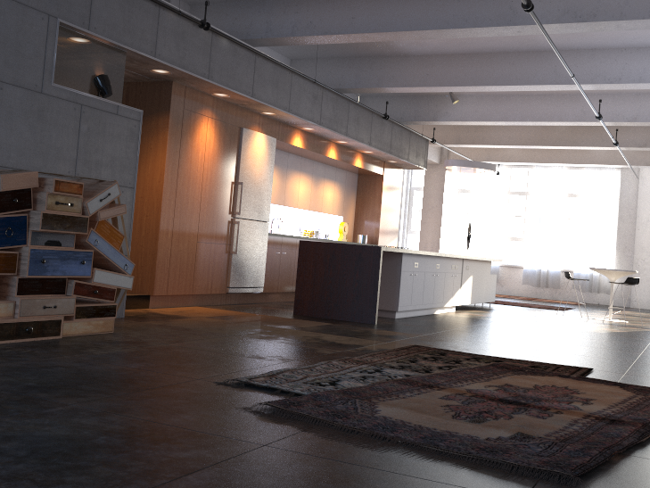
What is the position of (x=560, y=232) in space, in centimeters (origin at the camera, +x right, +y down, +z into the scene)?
(657, -33, 2210)

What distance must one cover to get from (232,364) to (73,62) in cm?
353

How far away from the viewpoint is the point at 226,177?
415 inches

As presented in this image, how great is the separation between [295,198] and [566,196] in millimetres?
11349

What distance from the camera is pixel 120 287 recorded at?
692 centimetres

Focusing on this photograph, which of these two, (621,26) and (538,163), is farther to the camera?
(538,163)

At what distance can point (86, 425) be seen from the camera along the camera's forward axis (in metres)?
3.52

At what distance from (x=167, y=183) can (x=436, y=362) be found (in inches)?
172

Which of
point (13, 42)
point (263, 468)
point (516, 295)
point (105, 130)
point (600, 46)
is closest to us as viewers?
point (263, 468)

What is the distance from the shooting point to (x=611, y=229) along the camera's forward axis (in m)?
21.6

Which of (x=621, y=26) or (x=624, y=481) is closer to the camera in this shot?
(x=624, y=481)

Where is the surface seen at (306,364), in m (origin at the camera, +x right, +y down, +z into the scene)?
(-0.14, 0.90, 5.91)

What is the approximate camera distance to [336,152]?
44.7 feet

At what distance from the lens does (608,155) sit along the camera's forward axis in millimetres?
19087

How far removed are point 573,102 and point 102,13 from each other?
9.16 meters

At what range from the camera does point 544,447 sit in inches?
147

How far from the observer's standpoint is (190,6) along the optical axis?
34.2 feet

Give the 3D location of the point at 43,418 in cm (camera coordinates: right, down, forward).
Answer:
(-127, 79, 356)

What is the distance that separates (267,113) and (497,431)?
7.86 m

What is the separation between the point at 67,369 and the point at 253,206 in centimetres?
643

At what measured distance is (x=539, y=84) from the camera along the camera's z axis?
11288mm

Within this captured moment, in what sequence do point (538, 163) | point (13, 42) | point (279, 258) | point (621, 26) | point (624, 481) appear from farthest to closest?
1. point (538, 163)
2. point (279, 258)
3. point (621, 26)
4. point (13, 42)
5. point (624, 481)

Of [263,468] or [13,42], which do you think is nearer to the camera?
[263,468]
